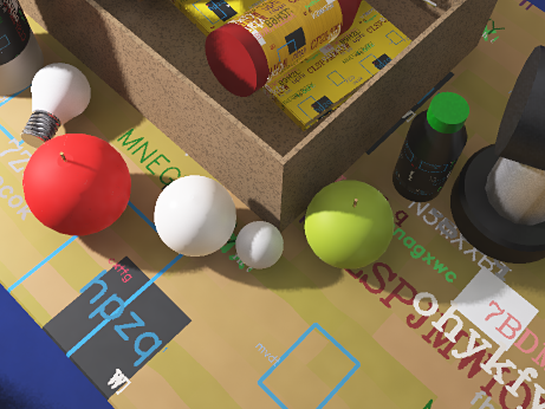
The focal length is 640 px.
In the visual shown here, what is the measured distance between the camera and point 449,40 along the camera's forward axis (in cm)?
56.6

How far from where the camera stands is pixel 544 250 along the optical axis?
20.44 inches

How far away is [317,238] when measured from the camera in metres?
0.50

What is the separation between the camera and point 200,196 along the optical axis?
498 mm

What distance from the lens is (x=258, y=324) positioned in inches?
20.46

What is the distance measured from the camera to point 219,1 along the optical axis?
0.66m

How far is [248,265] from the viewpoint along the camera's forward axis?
523mm

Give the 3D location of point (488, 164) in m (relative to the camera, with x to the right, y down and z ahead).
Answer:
(0.190, -0.035, 0.551)

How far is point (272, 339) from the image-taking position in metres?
0.51

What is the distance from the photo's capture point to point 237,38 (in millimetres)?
525
